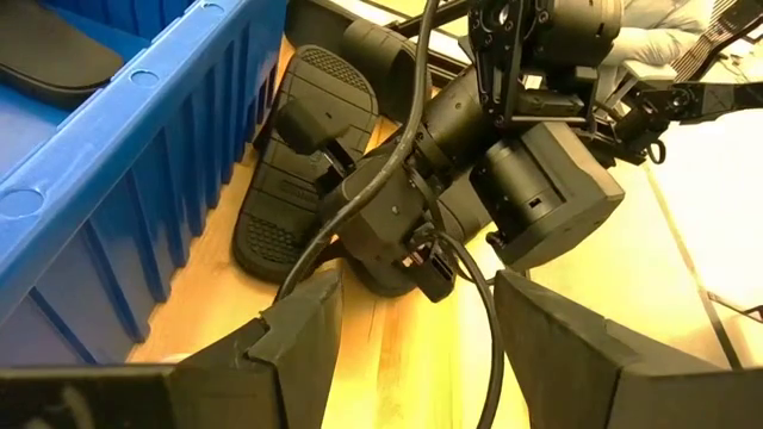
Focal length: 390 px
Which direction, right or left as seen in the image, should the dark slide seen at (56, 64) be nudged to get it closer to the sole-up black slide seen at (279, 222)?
right

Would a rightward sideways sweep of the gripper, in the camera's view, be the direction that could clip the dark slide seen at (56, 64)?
no

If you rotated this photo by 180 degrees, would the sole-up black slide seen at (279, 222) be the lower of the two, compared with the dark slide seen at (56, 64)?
no

